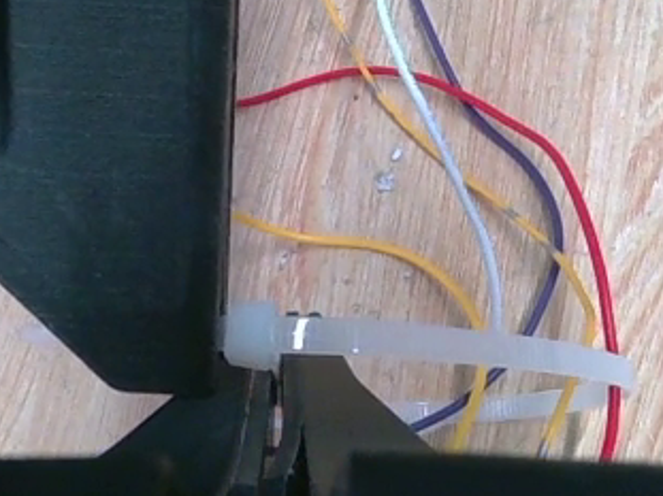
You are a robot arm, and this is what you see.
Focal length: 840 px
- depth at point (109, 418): 213 millimeters
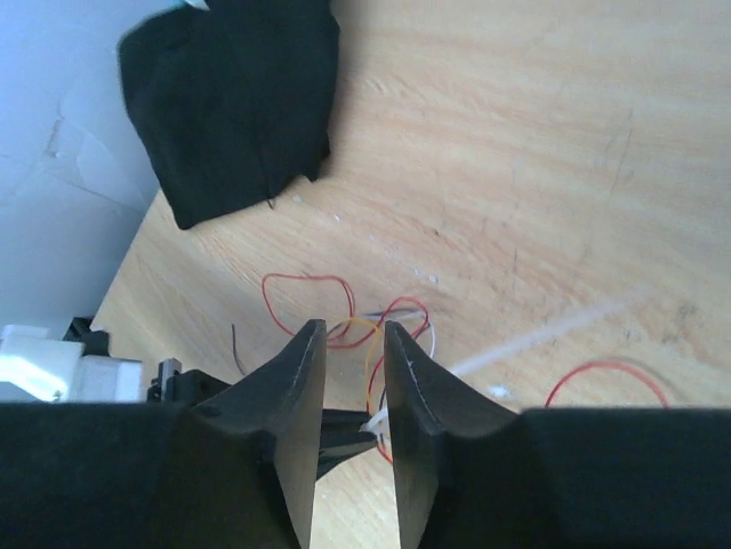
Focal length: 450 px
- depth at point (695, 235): 287 millimeters
